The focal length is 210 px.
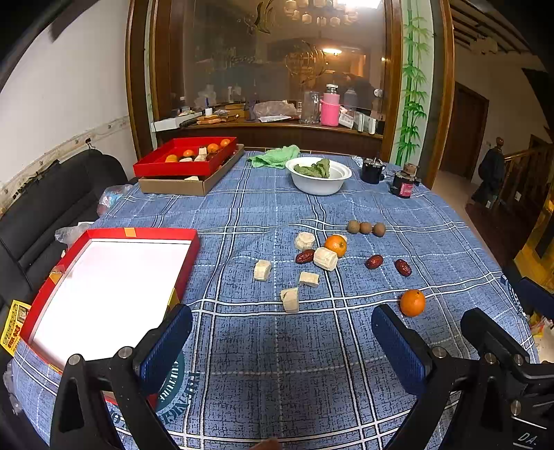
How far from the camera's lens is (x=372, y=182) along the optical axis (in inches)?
20.84

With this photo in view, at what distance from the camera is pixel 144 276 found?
0.851 ft

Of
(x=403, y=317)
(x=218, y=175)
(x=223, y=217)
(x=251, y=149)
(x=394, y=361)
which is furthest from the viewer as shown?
(x=251, y=149)

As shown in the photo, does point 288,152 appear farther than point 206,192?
Yes

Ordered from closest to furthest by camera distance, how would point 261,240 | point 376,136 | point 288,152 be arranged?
point 261,240 → point 288,152 → point 376,136

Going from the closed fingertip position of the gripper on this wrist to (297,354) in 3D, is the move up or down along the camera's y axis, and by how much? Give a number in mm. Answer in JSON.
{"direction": "down", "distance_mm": 76}

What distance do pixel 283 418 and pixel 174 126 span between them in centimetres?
118.6

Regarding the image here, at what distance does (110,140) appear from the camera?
1023mm

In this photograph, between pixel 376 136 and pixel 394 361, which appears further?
pixel 376 136

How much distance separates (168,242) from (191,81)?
3.962 ft

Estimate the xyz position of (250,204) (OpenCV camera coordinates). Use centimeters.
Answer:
(-5.7, -8.2, 42.3)

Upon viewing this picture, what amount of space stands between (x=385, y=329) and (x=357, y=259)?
22.7cm

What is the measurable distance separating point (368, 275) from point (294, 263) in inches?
4.23

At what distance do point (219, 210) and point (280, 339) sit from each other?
273mm

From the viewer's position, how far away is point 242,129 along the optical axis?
2.721 ft

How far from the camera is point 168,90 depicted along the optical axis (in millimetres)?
900

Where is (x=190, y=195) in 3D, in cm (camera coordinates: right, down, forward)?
(-20.2, -11.6, 45.3)

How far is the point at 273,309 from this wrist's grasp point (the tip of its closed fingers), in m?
0.11

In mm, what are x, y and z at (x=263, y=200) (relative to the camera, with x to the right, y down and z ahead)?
(-31, -92, 435)

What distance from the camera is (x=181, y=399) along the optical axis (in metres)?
0.15

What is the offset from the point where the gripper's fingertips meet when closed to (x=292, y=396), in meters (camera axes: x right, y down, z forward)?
(0.013, 0.105, 0.030)

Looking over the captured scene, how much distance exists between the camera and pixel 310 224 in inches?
13.92

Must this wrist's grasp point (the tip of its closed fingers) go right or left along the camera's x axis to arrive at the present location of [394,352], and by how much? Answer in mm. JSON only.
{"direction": "right", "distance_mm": 51}

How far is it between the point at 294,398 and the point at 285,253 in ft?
0.66

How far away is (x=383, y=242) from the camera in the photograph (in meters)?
0.33

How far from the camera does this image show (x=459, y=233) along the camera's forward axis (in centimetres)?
33.6
